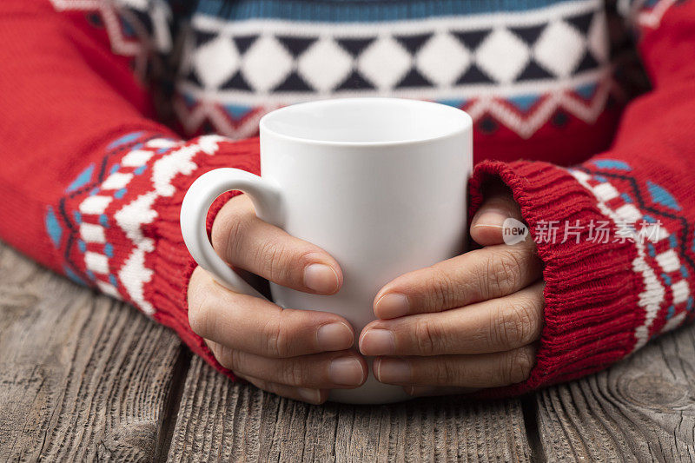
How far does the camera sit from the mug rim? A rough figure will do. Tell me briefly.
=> Maybe 38 centimetres.
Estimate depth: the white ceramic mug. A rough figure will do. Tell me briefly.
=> 39 centimetres, roughly.
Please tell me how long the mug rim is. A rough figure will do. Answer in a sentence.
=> I'd say 9 centimetres.
